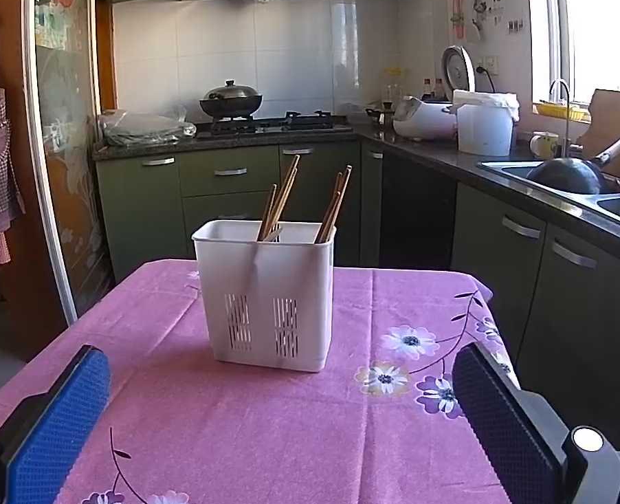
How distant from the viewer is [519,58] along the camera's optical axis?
59.14 inches

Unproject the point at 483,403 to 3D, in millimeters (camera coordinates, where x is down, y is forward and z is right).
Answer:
(39, 96, 44)

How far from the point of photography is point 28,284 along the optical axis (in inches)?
54.19

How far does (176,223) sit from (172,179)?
221 millimetres

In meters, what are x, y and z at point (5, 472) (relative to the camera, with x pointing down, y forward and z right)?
(0.046, 0.060, -0.060)

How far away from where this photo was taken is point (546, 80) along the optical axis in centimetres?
146.5

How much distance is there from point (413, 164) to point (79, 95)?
4.887 ft

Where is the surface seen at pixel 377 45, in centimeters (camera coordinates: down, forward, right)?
(-126.4, 237.8, 43.3)

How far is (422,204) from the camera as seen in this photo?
1.449 meters

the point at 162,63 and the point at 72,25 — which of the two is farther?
the point at 162,63

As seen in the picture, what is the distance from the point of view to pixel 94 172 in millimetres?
1859

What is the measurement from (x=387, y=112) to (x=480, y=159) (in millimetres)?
1001

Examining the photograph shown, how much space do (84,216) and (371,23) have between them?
1977 mm

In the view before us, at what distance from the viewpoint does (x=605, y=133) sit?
1091 millimetres

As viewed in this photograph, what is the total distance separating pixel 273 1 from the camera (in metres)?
2.168

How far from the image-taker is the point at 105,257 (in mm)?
1967

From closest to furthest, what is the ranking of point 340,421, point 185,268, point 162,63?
point 340,421
point 185,268
point 162,63

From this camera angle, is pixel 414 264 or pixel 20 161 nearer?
pixel 20 161

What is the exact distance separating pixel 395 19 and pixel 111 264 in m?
2.220

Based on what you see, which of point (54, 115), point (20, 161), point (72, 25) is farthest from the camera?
point (72, 25)

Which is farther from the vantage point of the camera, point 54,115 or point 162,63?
point 162,63

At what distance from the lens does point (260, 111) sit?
7.784 feet

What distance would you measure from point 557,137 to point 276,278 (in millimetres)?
1327
